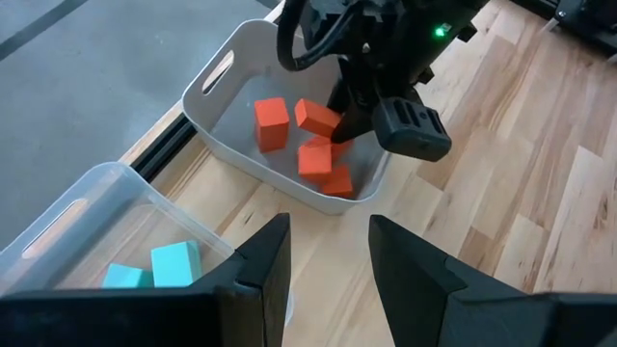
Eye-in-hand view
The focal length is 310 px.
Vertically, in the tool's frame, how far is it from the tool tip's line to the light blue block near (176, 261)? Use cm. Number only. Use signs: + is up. -9.9
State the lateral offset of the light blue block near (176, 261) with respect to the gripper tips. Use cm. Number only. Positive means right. -12.1
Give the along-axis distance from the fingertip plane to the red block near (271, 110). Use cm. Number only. 21.1
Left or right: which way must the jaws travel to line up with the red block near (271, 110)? left
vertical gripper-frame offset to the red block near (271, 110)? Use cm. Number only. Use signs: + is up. 1.2
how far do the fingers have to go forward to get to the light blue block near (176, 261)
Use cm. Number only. 12.0
